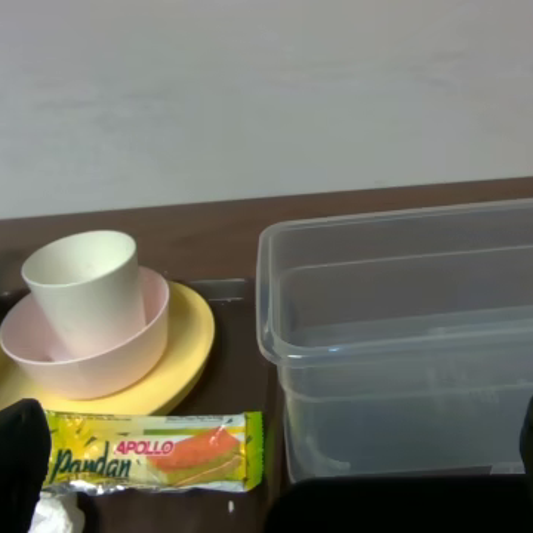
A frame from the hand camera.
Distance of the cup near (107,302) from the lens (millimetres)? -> 309 mm.
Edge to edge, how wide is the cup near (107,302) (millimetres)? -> 68 mm.
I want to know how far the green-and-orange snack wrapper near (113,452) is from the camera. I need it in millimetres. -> 269 mm.
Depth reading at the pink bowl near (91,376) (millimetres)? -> 314 mm.
